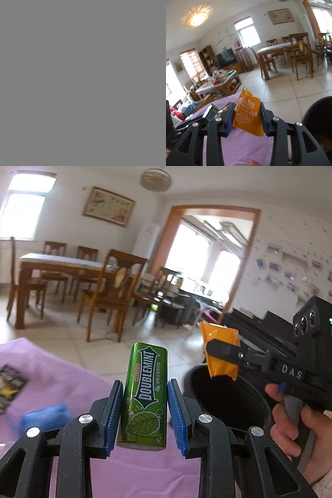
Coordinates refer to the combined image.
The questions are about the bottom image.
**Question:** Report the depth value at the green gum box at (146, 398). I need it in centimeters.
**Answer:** I'd say 12.6 centimeters.

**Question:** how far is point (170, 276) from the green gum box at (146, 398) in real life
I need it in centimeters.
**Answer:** Best guess: 301.4 centimeters.

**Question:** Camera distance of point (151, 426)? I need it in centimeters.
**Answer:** 11.1 centimeters from the camera.

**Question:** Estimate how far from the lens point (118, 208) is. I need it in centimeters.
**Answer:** Roughly 289.5 centimeters.

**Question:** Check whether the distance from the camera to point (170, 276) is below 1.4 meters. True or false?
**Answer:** false

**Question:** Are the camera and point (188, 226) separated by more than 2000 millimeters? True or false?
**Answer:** true

